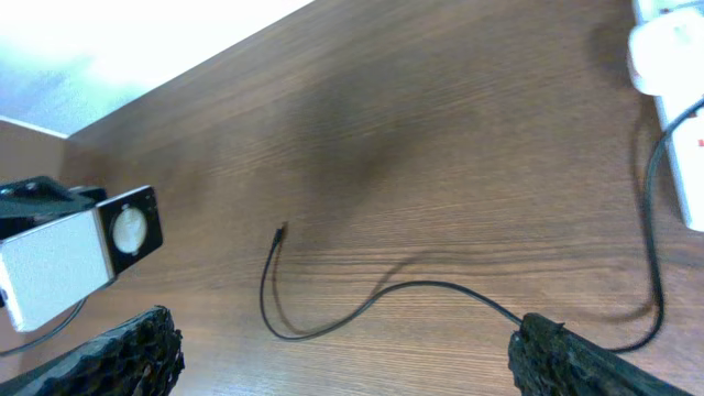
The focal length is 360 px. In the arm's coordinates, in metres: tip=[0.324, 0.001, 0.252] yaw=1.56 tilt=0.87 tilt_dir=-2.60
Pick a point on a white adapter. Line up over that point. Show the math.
White adapter: at (666, 42)
Where the gripper would land: (506, 309)
Gap right in the picture: about 0.130 m
Gap up in the picture: about 0.180 m
Picture right, in the arm's axes = (cos(yaw), sin(yaw)) = (cos(1.56), sin(1.56)) = (0.011, 1.000)
Picture up, in the arm's axes = (-sin(yaw), cos(yaw)) = (-1.000, 0.011)
Move = gap right * picture right + gap up * picture up = 0.130 * (0.011, 1.000) + 0.180 * (-1.000, 0.011) = (-0.179, 0.132) m
Goal = tip + move = (0.324, 0.001) + (-0.179, 0.132) = (0.145, 0.133) m
Length of the move = sqrt((-0.179)^2 + 0.132^2) = 0.222 m
Already lined up (within 0.02 m)? 0.222 >= 0.02, so no
